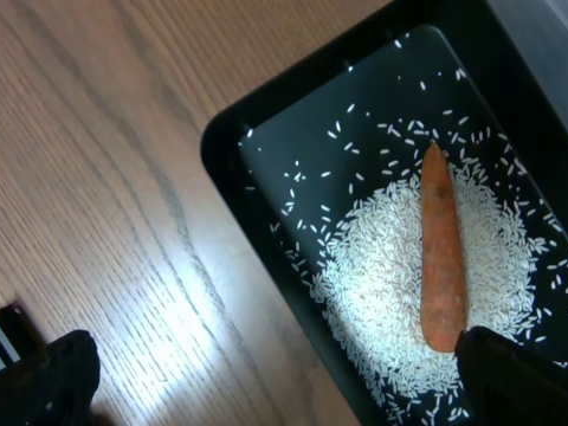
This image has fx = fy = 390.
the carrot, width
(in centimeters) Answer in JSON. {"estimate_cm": 2.3}
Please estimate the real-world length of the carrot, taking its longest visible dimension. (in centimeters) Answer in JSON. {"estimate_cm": 12.4}
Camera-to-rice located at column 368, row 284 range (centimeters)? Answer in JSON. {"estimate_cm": 25.9}
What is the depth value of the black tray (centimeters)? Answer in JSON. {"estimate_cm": 26.1}
